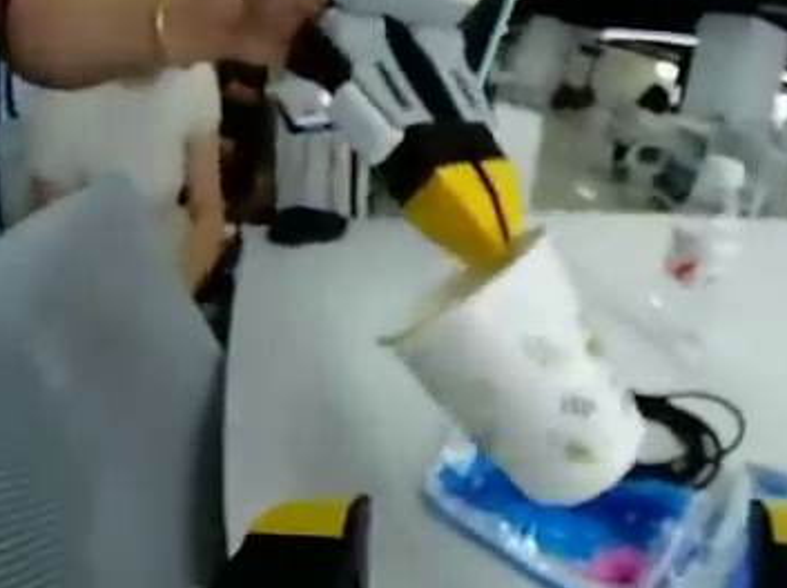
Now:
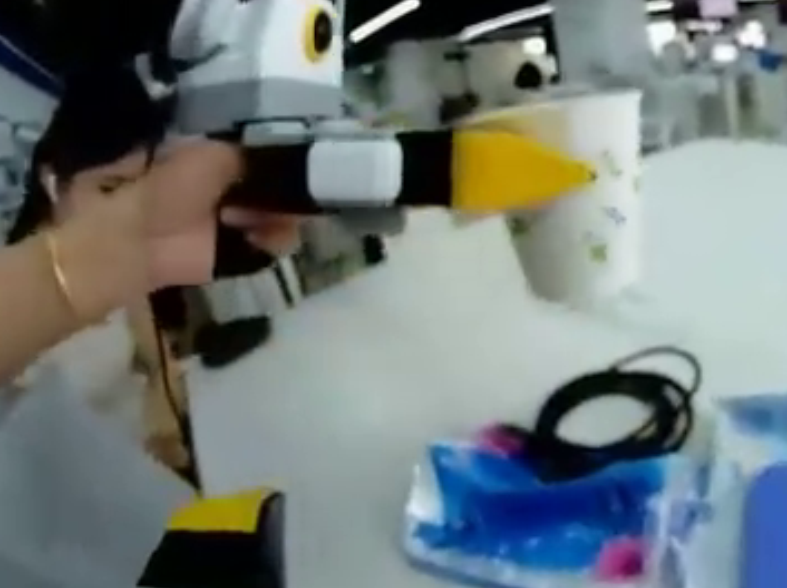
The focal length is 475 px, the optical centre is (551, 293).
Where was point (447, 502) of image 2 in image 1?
[476, 456]
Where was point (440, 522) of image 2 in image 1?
[463, 472]
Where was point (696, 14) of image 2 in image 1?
out of view
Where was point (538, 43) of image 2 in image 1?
[671, 69]
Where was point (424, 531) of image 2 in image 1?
[446, 474]
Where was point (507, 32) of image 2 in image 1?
[645, 47]
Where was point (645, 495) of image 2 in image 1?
[660, 518]
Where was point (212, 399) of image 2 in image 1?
[265, 273]
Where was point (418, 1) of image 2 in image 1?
out of view
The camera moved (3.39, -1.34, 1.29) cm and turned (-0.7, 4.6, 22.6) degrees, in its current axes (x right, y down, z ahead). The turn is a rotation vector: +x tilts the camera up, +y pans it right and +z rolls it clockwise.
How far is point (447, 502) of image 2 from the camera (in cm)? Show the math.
In image 1: (476, 456)
Lens distortion: too large to triangulate
Estimated depth ≈ 23.5 cm
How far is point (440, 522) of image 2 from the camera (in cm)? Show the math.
In image 1: (463, 472)
Lens distortion: too large to triangulate
Estimated depth ≈ 22.8 cm
